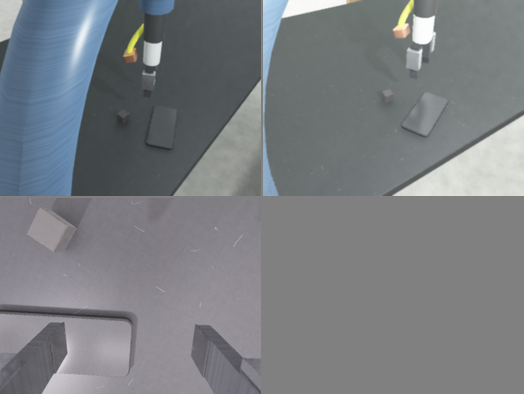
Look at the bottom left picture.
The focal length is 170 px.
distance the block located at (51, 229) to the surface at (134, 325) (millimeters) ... 119
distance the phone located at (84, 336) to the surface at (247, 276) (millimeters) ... 175
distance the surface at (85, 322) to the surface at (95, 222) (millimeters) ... 98
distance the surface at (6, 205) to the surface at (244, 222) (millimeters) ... 214
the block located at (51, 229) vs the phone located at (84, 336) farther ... phone
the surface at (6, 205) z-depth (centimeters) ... 14.7
